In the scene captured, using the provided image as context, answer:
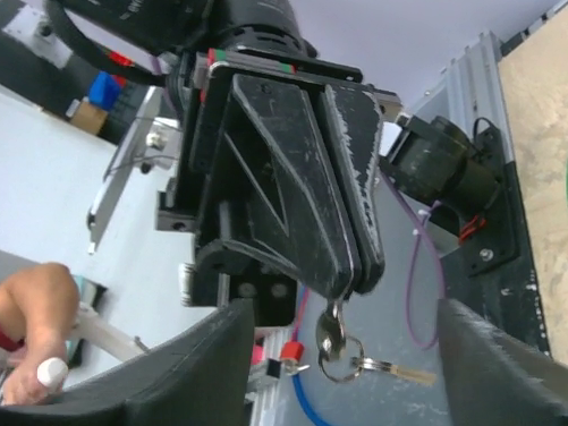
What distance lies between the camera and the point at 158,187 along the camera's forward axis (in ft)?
10.117

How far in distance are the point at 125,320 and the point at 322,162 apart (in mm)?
2690

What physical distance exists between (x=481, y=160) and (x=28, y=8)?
3.314 ft

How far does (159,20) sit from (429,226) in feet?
1.611

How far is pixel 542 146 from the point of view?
20.66 inches

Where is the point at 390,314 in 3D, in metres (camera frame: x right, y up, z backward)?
(0.142, -0.135, -0.638)

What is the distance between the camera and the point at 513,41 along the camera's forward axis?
0.683 meters

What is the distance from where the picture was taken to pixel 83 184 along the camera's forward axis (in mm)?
2922

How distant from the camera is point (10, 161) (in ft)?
9.256

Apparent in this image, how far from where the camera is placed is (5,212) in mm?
2687

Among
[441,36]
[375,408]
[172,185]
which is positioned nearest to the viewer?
[172,185]

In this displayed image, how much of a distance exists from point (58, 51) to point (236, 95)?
112.4 centimetres

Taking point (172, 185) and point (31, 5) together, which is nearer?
point (172, 185)

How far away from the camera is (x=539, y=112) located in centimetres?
55.2

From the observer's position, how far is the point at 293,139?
0.146 meters

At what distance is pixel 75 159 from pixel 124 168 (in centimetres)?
203.7

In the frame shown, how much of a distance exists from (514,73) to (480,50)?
9.9 cm

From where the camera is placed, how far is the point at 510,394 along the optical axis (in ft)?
0.242

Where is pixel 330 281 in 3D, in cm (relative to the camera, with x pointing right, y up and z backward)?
(1.2, -1.7, -12.4)

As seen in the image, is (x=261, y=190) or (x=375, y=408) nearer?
(x=261, y=190)

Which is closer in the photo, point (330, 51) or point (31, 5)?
point (330, 51)

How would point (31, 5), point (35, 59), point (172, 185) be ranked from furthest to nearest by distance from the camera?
point (35, 59) > point (31, 5) > point (172, 185)

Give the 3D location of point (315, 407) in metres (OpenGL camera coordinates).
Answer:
(0.047, -0.281, -0.704)
